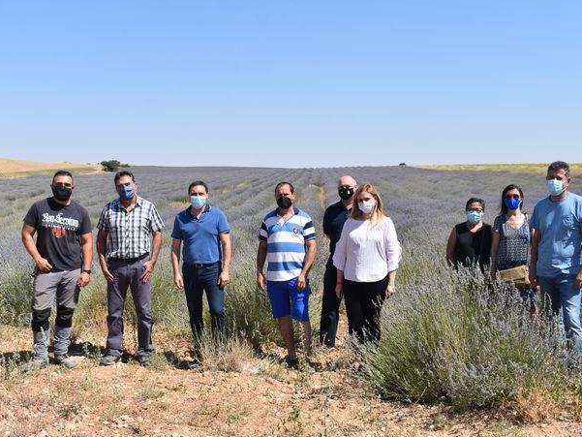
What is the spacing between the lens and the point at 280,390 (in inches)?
166

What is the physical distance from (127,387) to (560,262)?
3.37 m

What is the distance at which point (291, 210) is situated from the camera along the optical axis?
4606mm

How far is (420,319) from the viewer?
3.82m

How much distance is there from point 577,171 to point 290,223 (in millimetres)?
44495

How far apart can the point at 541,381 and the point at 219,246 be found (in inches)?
105

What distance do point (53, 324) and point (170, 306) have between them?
114 centimetres

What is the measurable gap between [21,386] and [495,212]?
37.0 ft

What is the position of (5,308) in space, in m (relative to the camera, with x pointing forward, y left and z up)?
(5.73, 2.96, -0.93)

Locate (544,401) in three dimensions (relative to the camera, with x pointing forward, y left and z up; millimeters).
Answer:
(3331, -1563, -1127)

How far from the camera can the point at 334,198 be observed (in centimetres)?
1933

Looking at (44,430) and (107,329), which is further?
(107,329)

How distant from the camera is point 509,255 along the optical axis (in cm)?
433

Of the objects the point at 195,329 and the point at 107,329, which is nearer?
the point at 195,329

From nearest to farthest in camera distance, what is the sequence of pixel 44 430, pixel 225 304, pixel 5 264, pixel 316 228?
pixel 44 430 < pixel 225 304 < pixel 5 264 < pixel 316 228

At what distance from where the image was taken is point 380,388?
390 cm

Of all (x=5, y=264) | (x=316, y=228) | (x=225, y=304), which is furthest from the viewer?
(x=316, y=228)

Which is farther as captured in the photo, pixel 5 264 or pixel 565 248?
pixel 5 264

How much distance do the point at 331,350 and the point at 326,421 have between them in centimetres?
164

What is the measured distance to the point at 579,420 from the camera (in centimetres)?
324

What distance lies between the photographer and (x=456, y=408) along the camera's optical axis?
353 cm

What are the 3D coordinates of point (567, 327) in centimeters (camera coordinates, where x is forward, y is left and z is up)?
(395, -203, -80)

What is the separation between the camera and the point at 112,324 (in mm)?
4746
